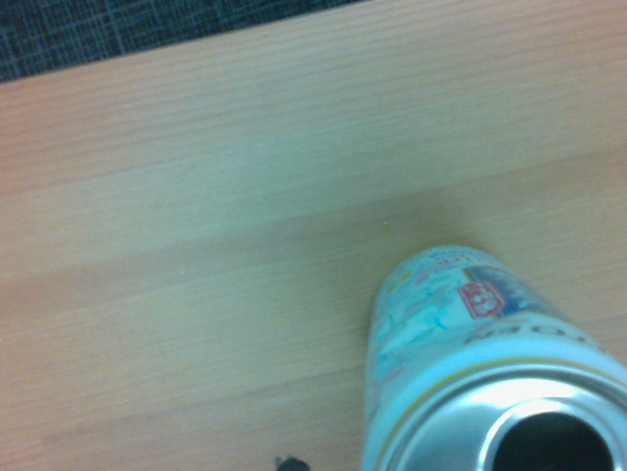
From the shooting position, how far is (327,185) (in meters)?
0.238

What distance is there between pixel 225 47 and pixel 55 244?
88mm

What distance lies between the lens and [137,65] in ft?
0.773

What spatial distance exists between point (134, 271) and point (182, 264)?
0.016m

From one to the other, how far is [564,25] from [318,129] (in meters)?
0.087

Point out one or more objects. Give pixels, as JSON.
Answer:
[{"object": "can", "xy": [513, 389]}]

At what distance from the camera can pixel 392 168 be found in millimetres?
236

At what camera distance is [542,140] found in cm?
23.2

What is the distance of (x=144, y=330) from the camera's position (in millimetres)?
248

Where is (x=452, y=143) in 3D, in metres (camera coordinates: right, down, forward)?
(0.046, -0.031, 0.234)

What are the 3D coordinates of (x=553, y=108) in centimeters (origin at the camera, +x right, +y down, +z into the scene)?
(7.9, -4.2, 23.1)

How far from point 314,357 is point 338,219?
0.049 metres

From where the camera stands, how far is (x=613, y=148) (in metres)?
0.231

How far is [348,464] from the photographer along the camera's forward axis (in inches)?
9.80

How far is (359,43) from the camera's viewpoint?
0.761 feet
